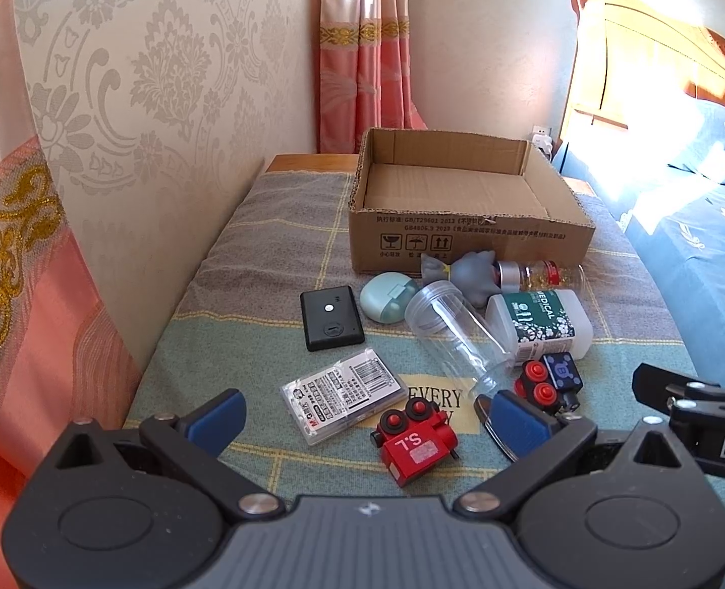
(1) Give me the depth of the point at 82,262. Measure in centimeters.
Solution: 21.6 cm.
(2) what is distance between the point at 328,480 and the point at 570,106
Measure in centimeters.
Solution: 154.3 cm.
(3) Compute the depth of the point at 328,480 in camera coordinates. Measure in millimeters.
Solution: 240 mm.
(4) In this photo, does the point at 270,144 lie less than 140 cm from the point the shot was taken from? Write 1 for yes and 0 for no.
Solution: 1
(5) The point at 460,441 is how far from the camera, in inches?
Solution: 10.2 in.
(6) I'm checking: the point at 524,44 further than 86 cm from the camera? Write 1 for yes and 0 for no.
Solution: 1
